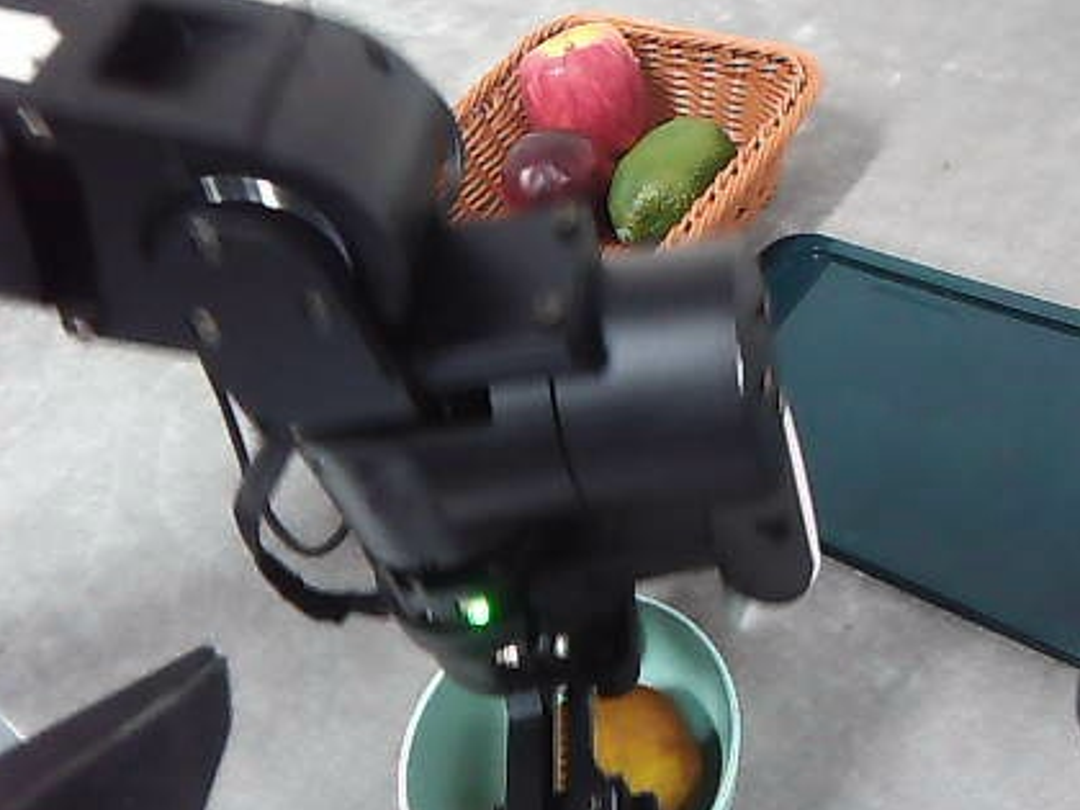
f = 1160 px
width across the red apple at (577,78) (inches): 2.6
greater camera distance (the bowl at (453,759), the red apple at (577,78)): red apple
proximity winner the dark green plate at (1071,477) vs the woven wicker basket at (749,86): dark green plate
